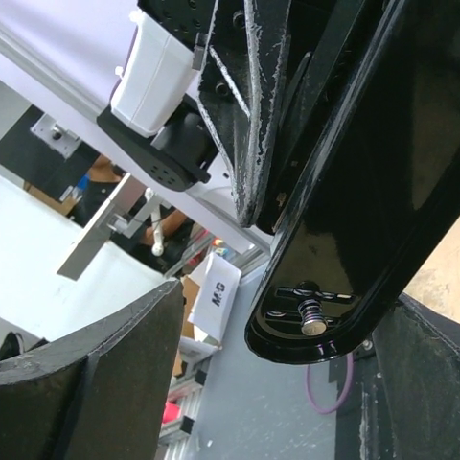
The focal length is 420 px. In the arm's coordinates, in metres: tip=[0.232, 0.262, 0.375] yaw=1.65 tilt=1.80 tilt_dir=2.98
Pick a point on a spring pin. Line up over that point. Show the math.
Spring pin: at (313, 321)
Spot straight below the gripper: right of the picture
Offset right in the picture ≈ 0.025 m (as if seen from straight overhead; perspective puts the point's pixel left of the landing spot)
Offset up in the picture ≈ -0.037 m
Picture right, in the arm's axes = (cos(yaw), sin(yaw)) = (cos(1.65), sin(1.65)) = (-0.079, 0.997)
Picture up, in the arm's axes = (-sin(yaw), cos(yaw)) = (-0.997, -0.079)
Move = offset right · picture right + offset up · picture up = 0.025 · (-0.079, 0.997) + (-0.037) · (-0.997, -0.079) = (0.035, 0.028) m
Goal = tip + move = (0.232, 0.262) + (0.035, 0.028) = (0.267, 0.290) m
Length of the move = √(0.035² + 0.028²) = 0.045 m
Already lined up (within 0.02 m)? 0.045 ≥ 0.02, so no
